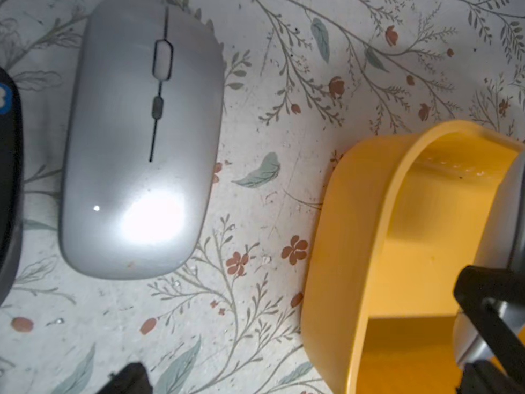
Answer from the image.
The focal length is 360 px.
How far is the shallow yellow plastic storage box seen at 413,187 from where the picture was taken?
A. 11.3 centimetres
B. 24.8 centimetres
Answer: B. 24.8 centimetres
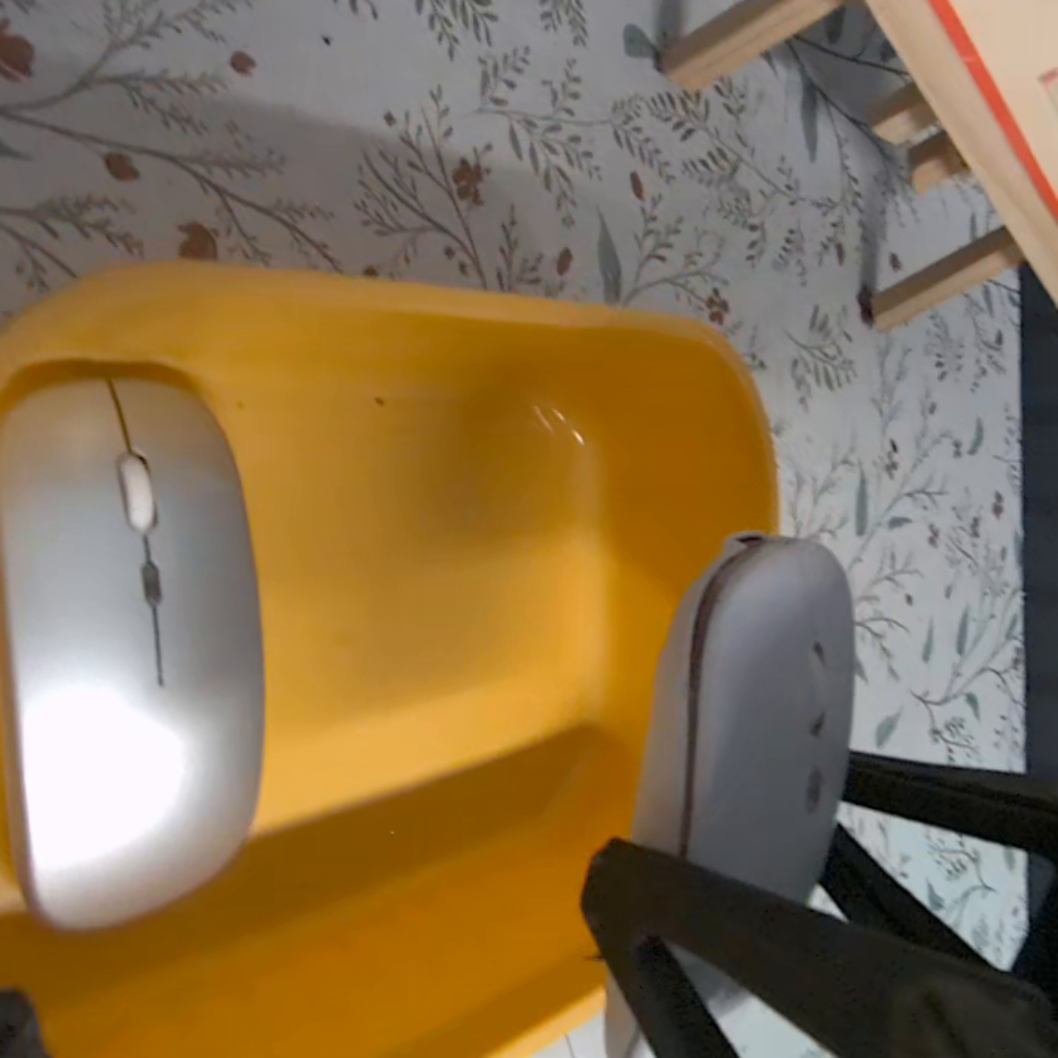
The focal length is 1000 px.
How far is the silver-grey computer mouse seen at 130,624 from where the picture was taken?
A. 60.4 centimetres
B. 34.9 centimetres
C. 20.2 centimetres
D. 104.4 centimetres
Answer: C. 20.2 centimetres
